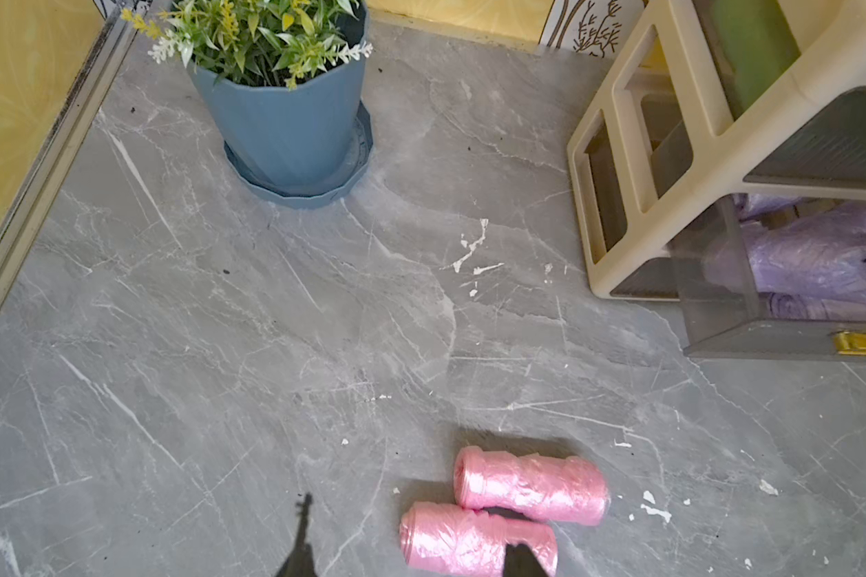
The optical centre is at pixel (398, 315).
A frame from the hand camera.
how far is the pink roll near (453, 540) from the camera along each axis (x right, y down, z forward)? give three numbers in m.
(0.031, 0.139, 0.295)
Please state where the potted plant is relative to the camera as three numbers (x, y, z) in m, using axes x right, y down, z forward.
(-0.085, -0.157, 0.272)
